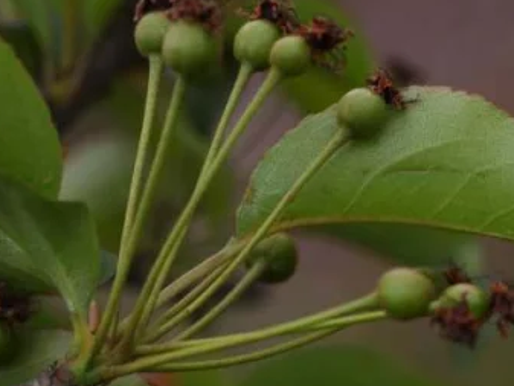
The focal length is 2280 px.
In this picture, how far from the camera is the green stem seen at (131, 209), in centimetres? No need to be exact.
28 cm

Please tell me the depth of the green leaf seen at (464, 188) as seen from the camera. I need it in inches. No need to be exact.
11 in

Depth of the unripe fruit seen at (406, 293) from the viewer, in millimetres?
271 mm

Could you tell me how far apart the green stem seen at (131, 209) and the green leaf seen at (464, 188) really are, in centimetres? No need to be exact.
4 cm

